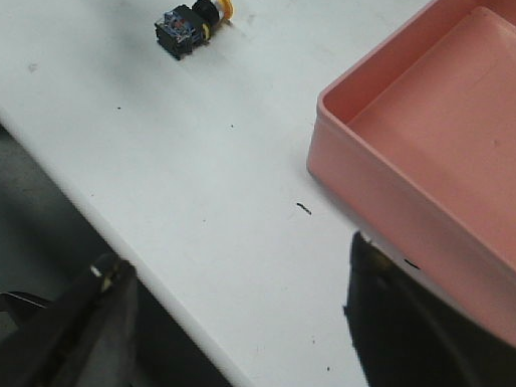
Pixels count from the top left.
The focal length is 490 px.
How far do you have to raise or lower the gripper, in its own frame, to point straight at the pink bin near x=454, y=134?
Down by 7.8 centimetres.
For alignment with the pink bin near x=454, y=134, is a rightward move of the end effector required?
Yes.
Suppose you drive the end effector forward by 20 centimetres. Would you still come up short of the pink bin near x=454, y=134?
Yes.
